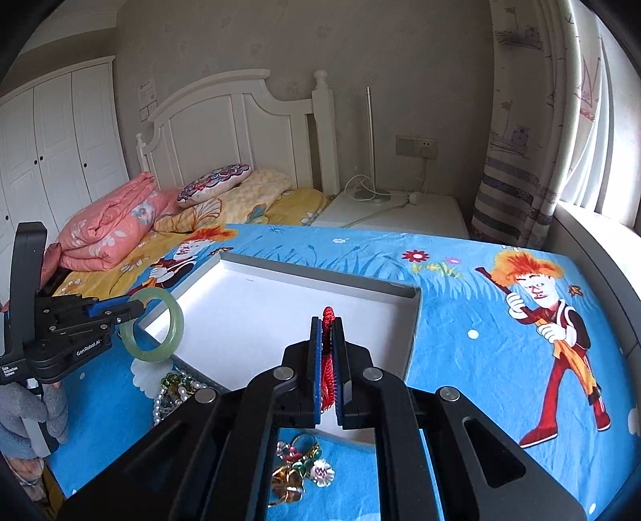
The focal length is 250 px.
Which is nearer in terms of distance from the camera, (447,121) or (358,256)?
(358,256)

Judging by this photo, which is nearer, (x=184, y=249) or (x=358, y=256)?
(x=358, y=256)

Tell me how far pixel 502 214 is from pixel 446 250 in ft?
1.484

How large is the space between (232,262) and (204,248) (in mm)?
128

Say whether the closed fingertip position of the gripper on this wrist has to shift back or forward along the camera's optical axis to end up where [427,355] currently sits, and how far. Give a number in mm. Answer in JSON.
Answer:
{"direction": "forward", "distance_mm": 85}

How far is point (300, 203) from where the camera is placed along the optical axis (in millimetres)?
976

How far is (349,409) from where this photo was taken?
0.203 ft

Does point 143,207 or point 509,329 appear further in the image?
point 143,207

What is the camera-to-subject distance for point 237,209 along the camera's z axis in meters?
0.874

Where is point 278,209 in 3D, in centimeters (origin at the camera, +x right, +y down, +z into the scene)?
(-17.8, -22.3, 96.8)

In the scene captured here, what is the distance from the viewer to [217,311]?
290 mm

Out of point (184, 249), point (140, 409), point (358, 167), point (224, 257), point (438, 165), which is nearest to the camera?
point (140, 409)

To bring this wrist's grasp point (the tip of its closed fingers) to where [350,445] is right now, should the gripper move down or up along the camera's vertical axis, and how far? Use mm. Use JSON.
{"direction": "down", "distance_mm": 94}

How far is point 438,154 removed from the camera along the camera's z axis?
87.8cm

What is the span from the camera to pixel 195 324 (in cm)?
27.4

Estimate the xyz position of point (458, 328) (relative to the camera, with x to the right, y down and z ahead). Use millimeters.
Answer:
(148, 69, 233)

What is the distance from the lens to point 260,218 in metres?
0.945

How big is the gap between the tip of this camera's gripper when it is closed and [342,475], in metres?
0.120

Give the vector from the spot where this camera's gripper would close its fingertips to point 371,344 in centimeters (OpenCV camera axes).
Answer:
(4.7, 4.1, 10.2)

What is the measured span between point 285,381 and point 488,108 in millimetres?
1130

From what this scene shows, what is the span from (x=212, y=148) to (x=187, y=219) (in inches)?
20.99

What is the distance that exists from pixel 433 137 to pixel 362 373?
105.4 cm

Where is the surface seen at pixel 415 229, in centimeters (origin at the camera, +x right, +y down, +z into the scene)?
(28.8, -10.8, 72.3)

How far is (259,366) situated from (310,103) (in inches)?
40.92

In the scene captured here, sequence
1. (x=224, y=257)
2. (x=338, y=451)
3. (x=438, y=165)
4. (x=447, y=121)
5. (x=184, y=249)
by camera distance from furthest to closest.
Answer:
1. (x=438, y=165)
2. (x=447, y=121)
3. (x=184, y=249)
4. (x=224, y=257)
5. (x=338, y=451)

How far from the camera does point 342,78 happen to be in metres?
0.823

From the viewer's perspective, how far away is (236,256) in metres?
0.345
